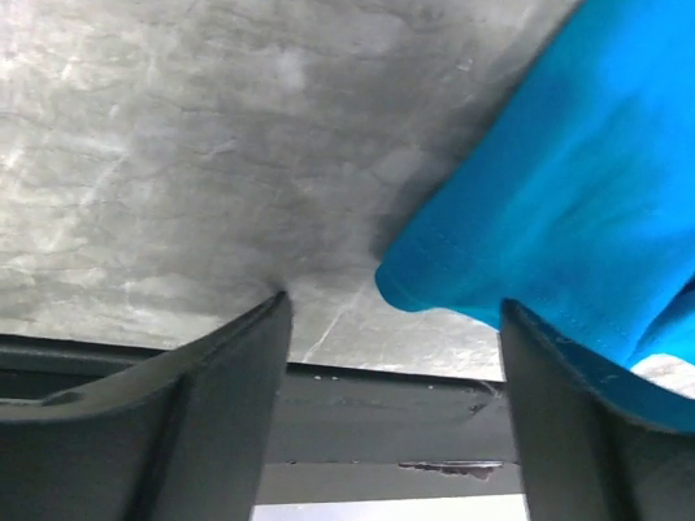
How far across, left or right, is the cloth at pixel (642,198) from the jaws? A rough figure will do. 3 in to the right, approximately.
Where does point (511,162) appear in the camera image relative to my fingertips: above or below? In the camera image, point (511,162) is above the fingertips.
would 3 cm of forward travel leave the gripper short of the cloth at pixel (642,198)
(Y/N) N
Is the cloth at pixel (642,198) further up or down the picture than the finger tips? The cloth at pixel (642,198) is further up in the picture.
